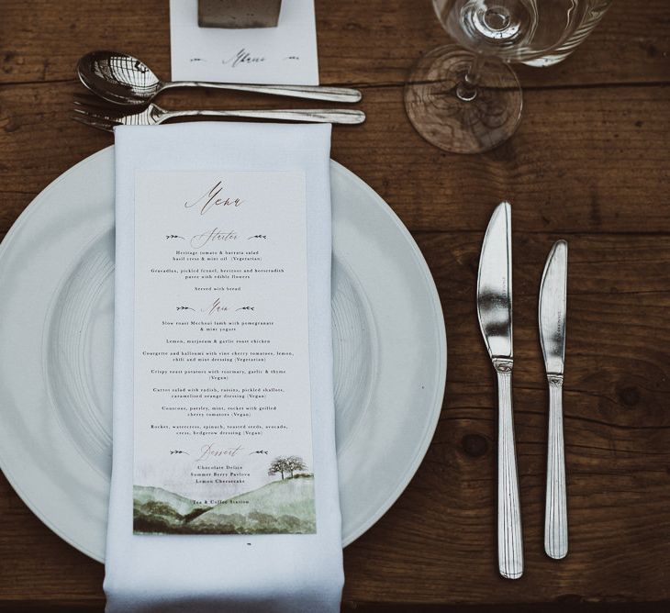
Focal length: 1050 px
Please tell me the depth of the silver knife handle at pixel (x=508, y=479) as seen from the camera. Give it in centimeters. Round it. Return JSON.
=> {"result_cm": 61}
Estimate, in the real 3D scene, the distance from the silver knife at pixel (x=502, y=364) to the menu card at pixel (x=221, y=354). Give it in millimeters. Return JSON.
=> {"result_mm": 169}
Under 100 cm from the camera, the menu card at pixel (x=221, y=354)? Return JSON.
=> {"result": true}
